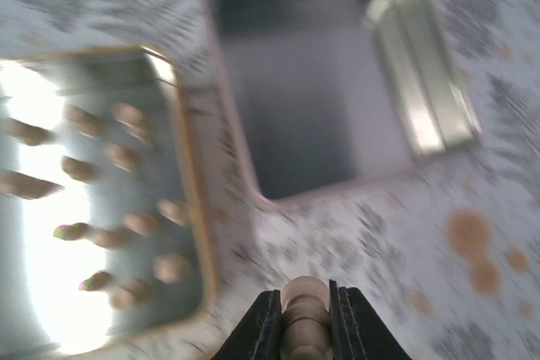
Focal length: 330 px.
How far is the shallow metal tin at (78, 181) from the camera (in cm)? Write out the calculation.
True size: about 19.9 cm
Opposite edges: (64, 53), (97, 348)
Size in the image = sqrt((97 - 64)^2 + (348 - 53)^2) = 297 px
Depth = focal length * true size / size in the image = 330 * 19.9 / 297 = 22.1 cm
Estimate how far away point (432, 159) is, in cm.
29.5
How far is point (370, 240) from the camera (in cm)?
28.4
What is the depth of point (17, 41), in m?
0.257
